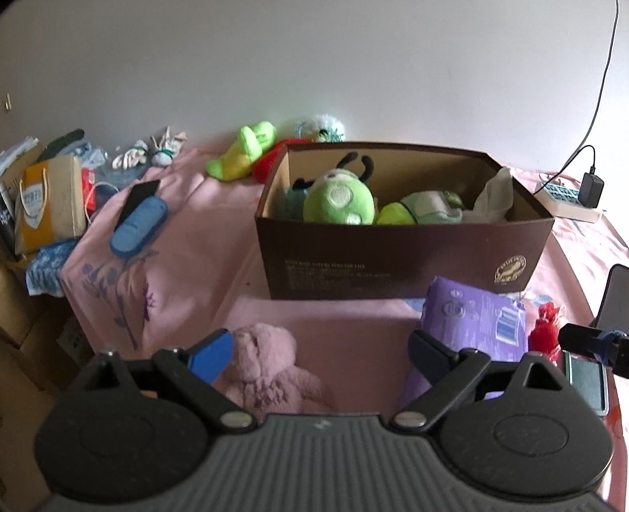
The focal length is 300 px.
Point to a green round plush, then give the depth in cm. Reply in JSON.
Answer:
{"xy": [338, 201], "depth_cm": 28.3}

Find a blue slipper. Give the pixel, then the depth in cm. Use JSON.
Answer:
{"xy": [137, 225], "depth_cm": 43.5}

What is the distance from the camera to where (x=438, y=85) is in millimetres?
538

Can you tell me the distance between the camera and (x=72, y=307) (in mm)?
426

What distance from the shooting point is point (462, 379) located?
0.245 ft

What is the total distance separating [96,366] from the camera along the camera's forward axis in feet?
0.24

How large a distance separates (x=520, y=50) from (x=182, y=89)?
82.4cm

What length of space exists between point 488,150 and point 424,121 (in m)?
0.18

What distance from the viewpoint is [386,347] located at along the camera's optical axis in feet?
0.89

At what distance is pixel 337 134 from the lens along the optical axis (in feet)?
1.99

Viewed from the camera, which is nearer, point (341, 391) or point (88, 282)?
point (341, 391)

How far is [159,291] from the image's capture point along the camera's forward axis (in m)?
0.36

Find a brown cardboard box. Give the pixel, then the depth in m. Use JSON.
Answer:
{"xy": [403, 255], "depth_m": 0.262}

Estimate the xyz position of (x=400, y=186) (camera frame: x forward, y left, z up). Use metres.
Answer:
(0.440, -0.132, 0.108)

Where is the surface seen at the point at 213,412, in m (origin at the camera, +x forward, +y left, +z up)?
(0.061, 0.024, -0.037)

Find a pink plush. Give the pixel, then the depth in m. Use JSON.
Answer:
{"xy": [263, 365], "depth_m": 0.207}

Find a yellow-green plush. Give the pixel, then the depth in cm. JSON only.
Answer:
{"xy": [243, 155], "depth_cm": 55.0}

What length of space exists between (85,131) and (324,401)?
1.07m

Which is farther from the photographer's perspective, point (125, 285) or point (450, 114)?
point (450, 114)

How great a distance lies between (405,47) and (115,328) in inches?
30.55

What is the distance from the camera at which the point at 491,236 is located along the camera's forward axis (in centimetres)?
24.3

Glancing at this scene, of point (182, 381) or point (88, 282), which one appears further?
point (88, 282)
